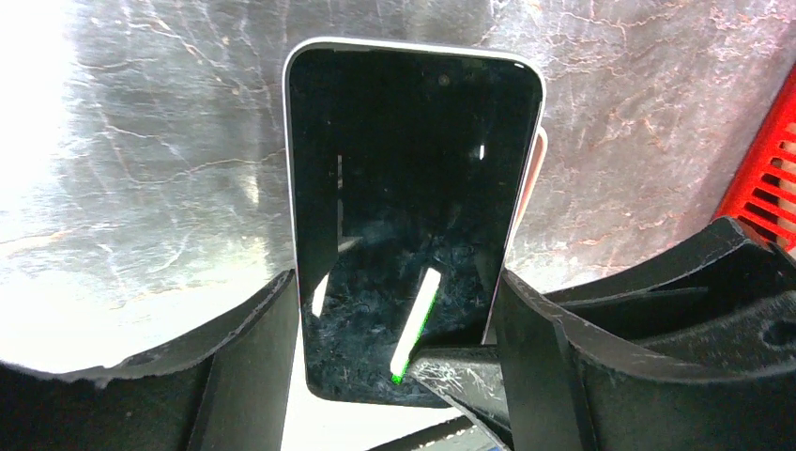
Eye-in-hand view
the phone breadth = 0.067m.
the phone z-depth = 0.110m.
